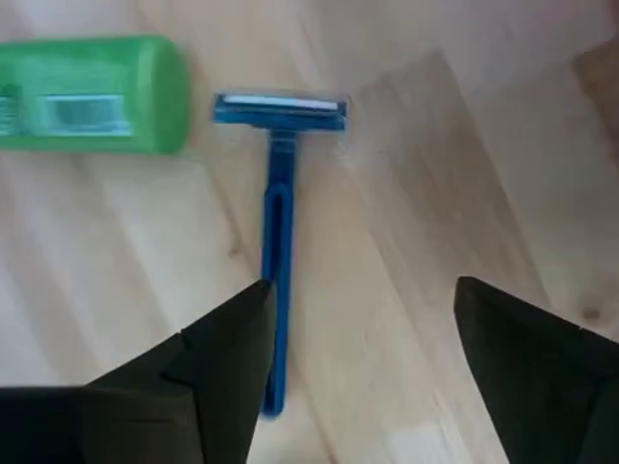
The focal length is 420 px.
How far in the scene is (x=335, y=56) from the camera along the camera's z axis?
0.135 meters

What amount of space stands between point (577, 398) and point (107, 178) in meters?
0.169

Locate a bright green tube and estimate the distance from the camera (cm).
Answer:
(57, 77), 13.9 cm

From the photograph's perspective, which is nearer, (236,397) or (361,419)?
(236,397)

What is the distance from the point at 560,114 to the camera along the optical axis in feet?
0.387

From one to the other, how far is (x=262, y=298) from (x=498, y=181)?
82 mm

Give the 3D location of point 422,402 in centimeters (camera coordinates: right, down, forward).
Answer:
(4.0, 6.0, 14.6)

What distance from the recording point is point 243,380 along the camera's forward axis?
0.271 feet

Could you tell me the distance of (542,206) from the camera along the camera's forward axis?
124mm

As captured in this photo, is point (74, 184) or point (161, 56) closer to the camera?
point (161, 56)

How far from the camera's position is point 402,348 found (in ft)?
0.476

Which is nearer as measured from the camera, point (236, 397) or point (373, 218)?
point (236, 397)

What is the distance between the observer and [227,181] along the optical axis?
0.155 metres

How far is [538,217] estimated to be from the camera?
0.124 m

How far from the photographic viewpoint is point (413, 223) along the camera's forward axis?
0.448 feet

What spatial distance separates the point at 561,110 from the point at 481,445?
11.3 centimetres

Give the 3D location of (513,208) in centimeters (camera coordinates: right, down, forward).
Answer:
(6.3, -0.7, 12.6)

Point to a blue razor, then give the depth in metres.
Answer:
[270, 245], 0.146 metres
